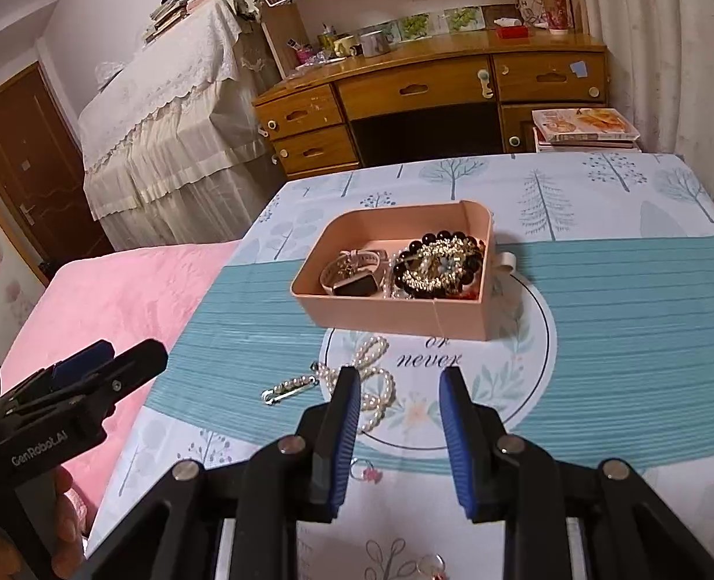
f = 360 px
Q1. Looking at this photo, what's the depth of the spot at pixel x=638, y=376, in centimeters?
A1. Approximately 19.5 cm.

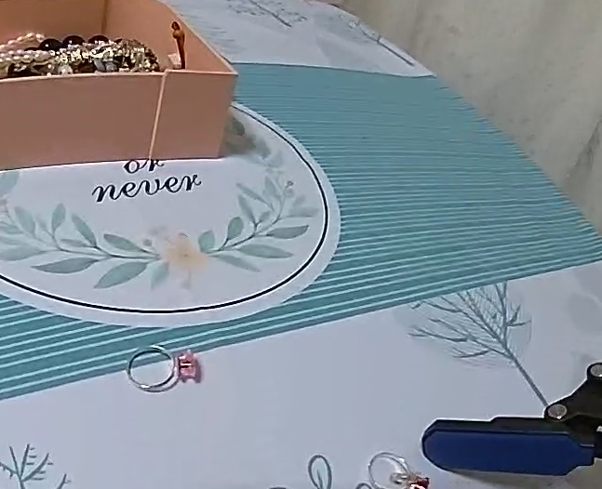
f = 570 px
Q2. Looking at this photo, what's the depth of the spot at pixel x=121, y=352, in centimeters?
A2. Approximately 18.0 cm.

